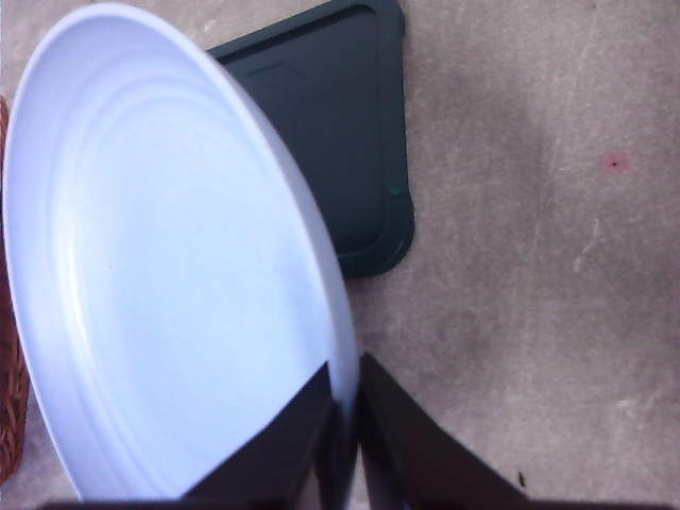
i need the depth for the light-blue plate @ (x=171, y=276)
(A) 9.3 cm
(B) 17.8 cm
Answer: (B)
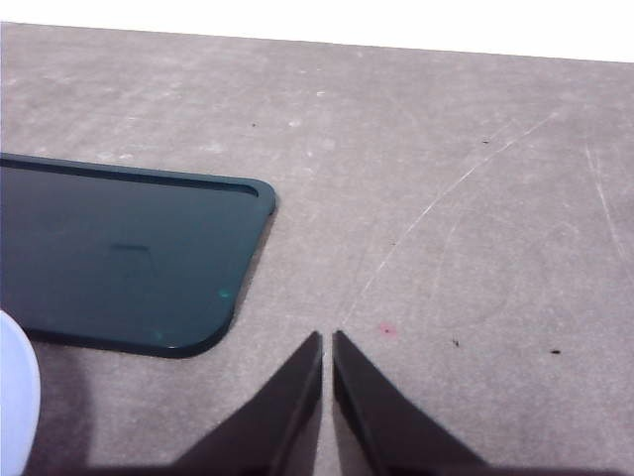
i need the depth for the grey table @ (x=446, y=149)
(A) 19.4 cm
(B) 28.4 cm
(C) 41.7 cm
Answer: (C)
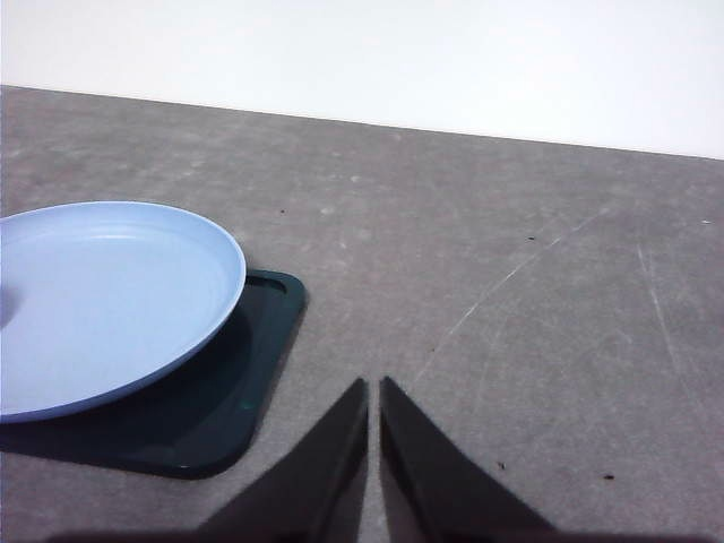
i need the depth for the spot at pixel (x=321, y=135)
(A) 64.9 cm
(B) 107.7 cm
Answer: (A)
